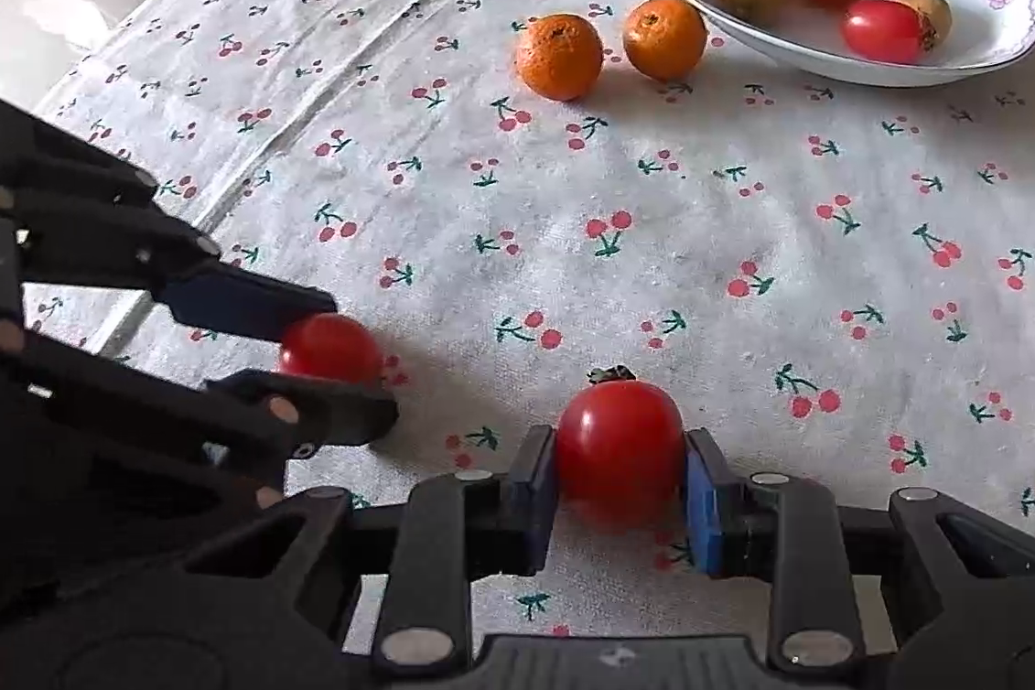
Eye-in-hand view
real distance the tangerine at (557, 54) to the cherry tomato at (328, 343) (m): 0.127
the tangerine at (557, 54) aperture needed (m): 0.032
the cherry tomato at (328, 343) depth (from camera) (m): 0.166
